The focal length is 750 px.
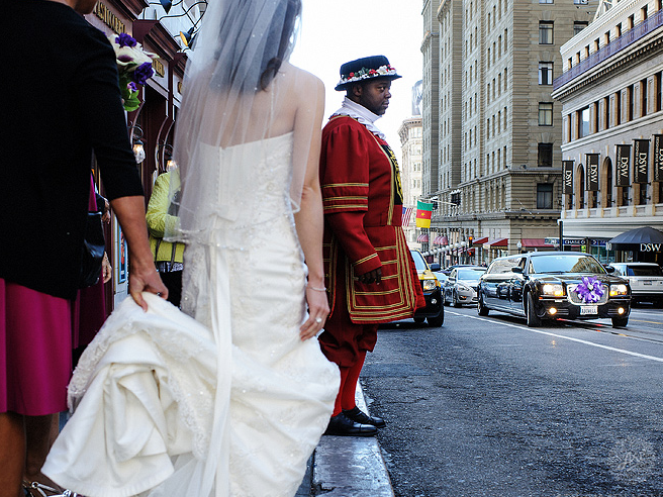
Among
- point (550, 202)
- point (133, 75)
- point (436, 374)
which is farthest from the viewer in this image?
point (550, 202)

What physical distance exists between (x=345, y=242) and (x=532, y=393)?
282 cm

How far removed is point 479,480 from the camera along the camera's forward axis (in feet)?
12.7

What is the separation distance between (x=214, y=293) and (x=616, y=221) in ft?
152

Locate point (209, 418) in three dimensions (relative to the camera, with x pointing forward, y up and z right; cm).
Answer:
(234, -53, -38)

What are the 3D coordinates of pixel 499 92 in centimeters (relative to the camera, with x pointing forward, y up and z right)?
(6792, 1399, 1507)

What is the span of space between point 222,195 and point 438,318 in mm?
12158

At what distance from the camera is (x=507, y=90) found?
64.6 m

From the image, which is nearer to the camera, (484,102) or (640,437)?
(640,437)

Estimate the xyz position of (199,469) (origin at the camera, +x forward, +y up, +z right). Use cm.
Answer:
(234, -69, -41)

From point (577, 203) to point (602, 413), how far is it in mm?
50538

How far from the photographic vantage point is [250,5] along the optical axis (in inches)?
105

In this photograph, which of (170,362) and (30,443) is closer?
(170,362)

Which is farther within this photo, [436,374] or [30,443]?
[436,374]

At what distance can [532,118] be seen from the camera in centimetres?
6279

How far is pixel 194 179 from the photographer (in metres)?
2.67

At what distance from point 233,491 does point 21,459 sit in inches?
25.7

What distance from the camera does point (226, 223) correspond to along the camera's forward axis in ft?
8.37

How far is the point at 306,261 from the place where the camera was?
2.73 m

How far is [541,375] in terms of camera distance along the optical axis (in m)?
7.28

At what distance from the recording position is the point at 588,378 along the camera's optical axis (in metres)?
7.02

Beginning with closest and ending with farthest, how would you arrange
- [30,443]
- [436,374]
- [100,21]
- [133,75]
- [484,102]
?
1. [30,443]
2. [133,75]
3. [436,374]
4. [100,21]
5. [484,102]

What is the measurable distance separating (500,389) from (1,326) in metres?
5.09
